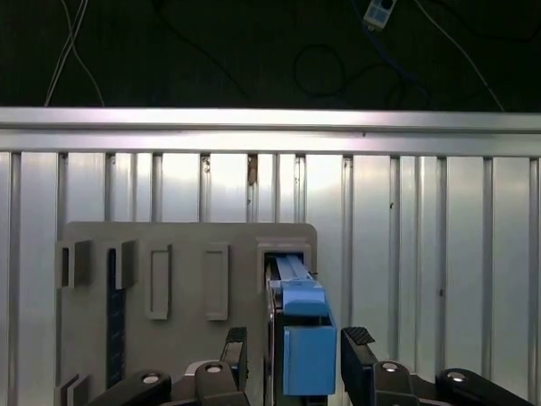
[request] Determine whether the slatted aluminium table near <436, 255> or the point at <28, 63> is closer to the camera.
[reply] The slatted aluminium table near <436, 255>.
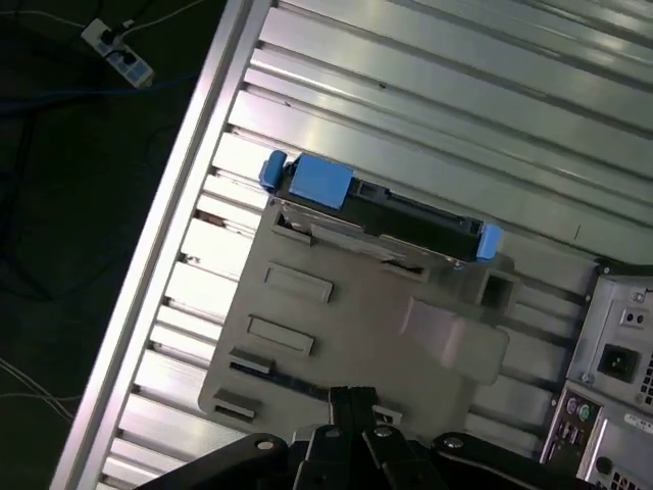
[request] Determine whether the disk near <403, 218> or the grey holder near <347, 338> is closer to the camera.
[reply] The disk.
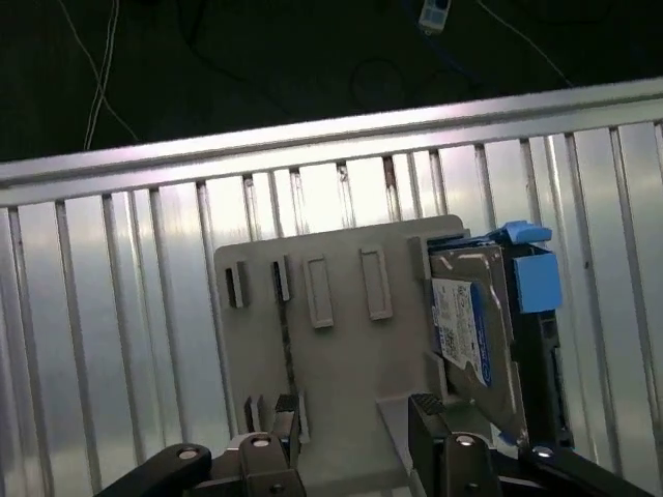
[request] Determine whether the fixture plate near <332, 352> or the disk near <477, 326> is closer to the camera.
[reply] The disk.
